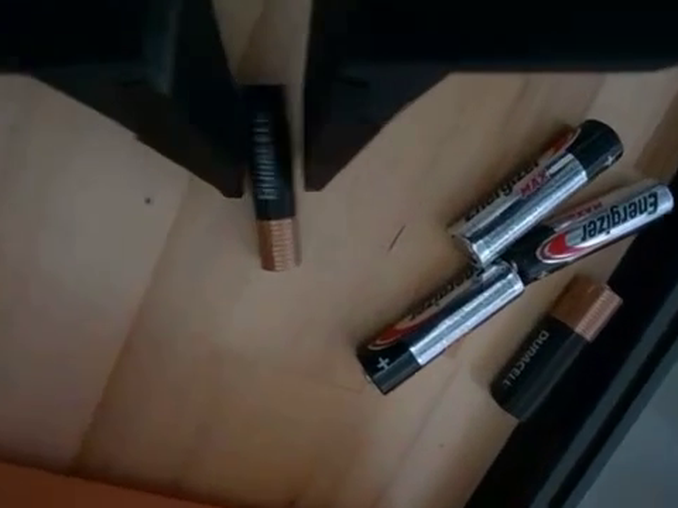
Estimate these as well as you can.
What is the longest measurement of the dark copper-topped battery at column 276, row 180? 4.1cm
